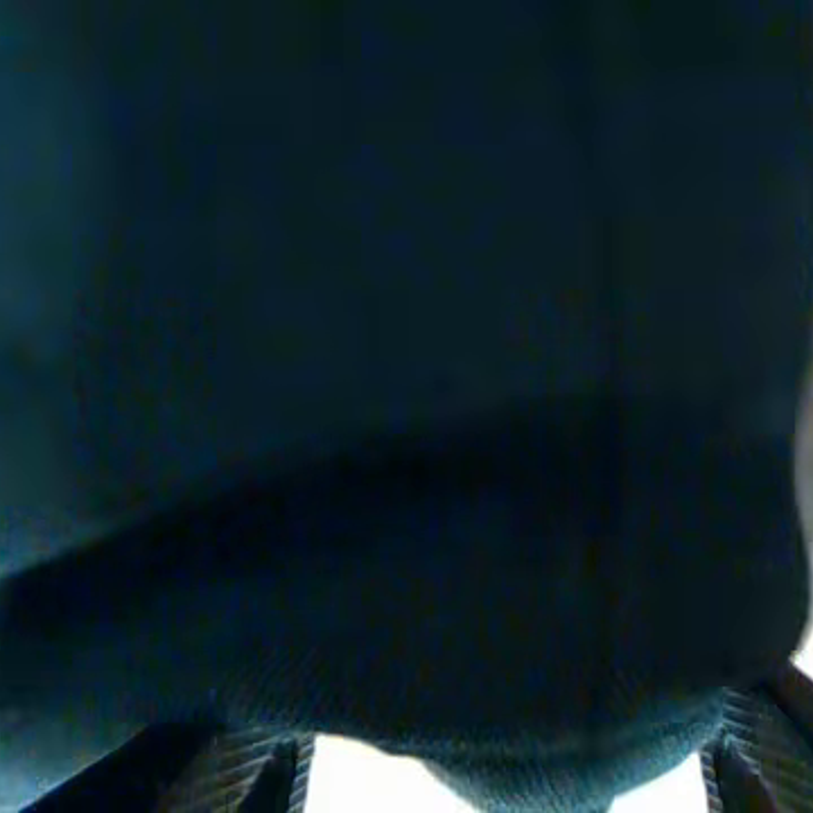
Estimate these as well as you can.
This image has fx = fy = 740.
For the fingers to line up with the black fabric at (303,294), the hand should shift 1.9 cm left.
